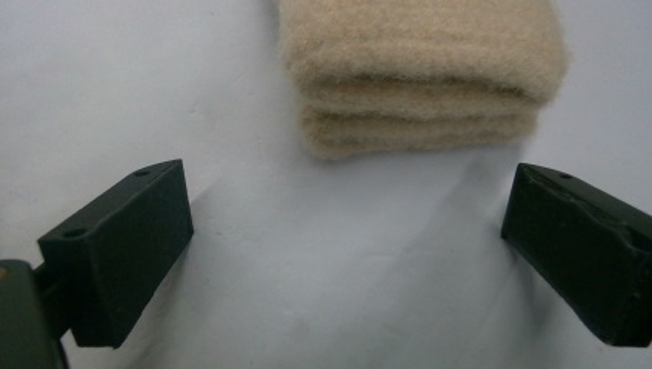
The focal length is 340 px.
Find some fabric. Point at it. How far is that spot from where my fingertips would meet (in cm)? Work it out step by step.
Where the fingertips would meet: at (355, 190), depth: about 11.2 cm
Fabric: at (425, 74), depth: about 7.1 cm
Forward = object depth - fingertip depth = 7.1 - 11.2 = -4.1 cm
Right of the fingertips: about 1.1 cm
Down from the fingertips: about -2.6 cm
Straight-line distance = sqrt(forward^2 + right^2 + down^2) = sqrt((-4.1)^2 + 1.1^2 + (-2.6)^2) = 5.0 cm
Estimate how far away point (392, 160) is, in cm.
10.8
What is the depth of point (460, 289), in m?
0.09
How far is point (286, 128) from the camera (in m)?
0.11
